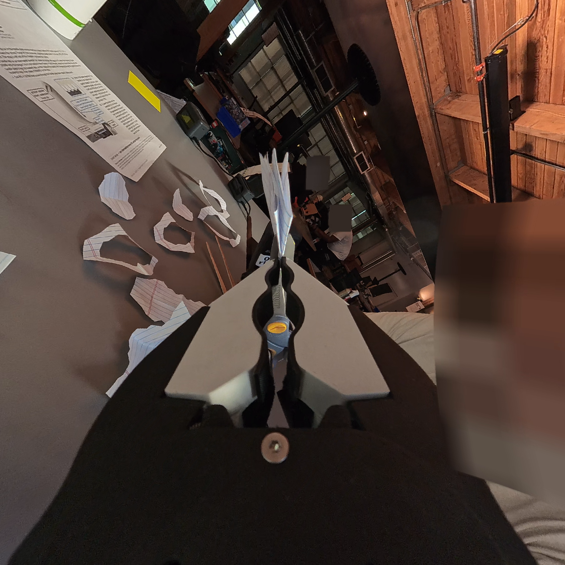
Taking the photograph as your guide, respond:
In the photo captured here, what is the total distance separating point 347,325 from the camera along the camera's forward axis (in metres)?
0.09

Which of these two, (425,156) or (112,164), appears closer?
(112,164)

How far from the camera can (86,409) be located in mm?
184

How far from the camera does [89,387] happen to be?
19.3 centimetres

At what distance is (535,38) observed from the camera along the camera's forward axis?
214.3cm

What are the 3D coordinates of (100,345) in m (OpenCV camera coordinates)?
(-0.165, 0.057, 0.215)

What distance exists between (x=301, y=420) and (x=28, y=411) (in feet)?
0.93

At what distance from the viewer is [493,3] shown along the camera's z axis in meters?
2.29

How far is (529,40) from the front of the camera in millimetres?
2200

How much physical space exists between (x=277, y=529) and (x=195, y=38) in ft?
11.61

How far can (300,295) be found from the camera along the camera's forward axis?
0.332 feet

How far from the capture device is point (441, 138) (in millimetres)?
3932

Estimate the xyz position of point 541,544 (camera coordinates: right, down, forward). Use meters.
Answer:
(0.258, 0.261, 0.236)

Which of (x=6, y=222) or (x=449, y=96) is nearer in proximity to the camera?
(x=6, y=222)

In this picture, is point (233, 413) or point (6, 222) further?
point (6, 222)

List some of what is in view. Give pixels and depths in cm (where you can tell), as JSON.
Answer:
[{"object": "printed sheet", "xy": [76, 101], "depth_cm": 35.7}, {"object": "scissors", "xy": [276, 305]}, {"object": "grey table", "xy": [46, 305], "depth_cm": 19.6}]

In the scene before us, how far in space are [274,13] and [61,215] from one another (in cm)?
677.4

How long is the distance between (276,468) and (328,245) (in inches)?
170.24
